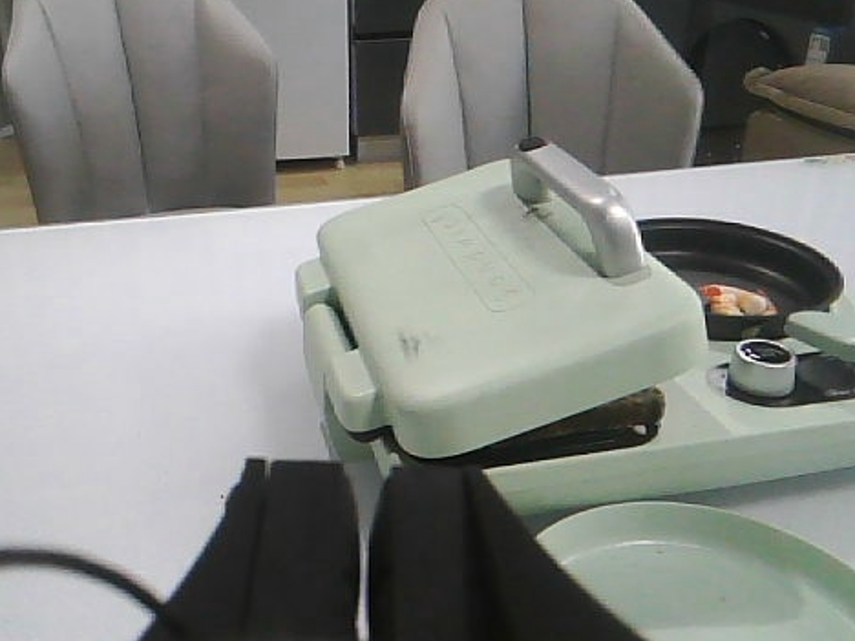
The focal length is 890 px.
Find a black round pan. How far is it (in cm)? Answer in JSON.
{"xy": [709, 252], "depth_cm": 67.7}
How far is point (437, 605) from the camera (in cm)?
9.1
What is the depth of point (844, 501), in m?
0.51
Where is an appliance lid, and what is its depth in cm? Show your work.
Location: (477, 313)
Edge pixels: (311, 366), (639, 248)
Span in the image = sqrt((639 - 311)^2 + (366 - 248)^2) = 349 px
Actual span ≈ 19.3 cm
Distance = focal length * actual span / span in the image = 890 * 19.3 / 349 = 49.2 cm
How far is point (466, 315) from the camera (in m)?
0.47
